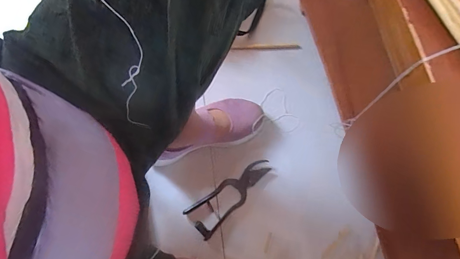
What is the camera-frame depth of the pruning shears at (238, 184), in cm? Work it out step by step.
Opposite edges: (196, 229), (272, 167)
Real span across the line of sight ≈ 19.5 cm
Span in the image = √((272 - 196)² + (229 - 167)²) = 98 px
Focal length ≈ 310 px
Depth = focal length × real span / span in the image = 310 × 19.5 / 98 = 61.7 cm
